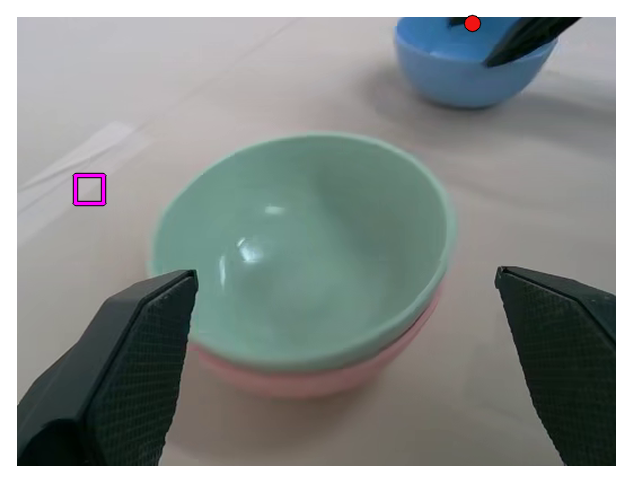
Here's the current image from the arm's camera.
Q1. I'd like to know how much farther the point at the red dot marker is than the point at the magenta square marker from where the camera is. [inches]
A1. 2.2 inches

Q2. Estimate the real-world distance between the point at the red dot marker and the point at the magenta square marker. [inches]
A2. 13.9 inches

